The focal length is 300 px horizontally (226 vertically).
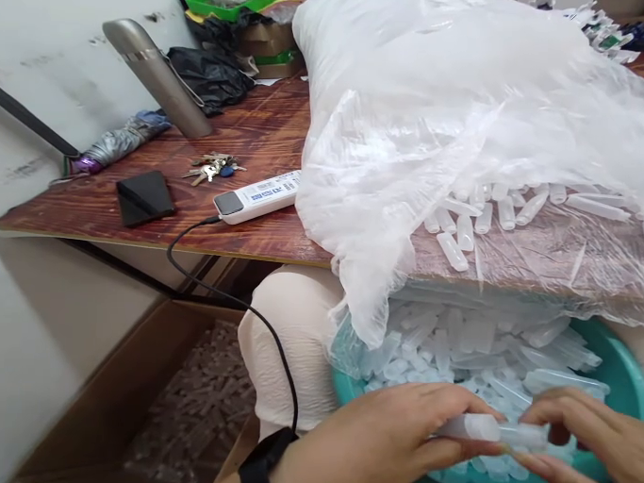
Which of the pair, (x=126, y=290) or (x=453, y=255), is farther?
(x=126, y=290)

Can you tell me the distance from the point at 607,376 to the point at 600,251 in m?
0.172

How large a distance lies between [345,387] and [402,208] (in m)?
0.233

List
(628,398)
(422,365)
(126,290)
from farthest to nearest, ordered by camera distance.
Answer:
(126,290)
(422,365)
(628,398)

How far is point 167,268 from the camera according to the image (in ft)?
3.036

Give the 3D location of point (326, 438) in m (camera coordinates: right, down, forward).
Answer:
(0.004, 0.178, 0.208)

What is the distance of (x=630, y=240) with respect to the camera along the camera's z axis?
292mm

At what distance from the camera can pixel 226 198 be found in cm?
44.8

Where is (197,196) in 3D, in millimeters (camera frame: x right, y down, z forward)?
(-201, -99, 517)

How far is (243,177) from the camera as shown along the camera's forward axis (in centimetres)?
53.5

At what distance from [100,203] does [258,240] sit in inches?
12.97

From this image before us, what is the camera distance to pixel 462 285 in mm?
306

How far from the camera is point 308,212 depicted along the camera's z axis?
378mm

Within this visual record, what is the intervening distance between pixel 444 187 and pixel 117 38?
0.622 m

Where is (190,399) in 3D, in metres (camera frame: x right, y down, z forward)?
(-0.375, 0.604, 0.928)

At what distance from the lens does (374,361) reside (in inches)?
14.05

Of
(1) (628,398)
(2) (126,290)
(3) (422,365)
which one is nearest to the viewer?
(1) (628,398)

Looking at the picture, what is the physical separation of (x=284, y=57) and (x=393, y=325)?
0.989 m

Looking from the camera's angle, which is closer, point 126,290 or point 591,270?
point 591,270

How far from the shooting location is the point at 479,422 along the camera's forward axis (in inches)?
7.54

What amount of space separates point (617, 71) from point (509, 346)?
0.477 meters

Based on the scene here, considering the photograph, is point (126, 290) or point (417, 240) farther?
point (126, 290)

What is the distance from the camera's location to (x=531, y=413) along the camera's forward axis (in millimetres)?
204
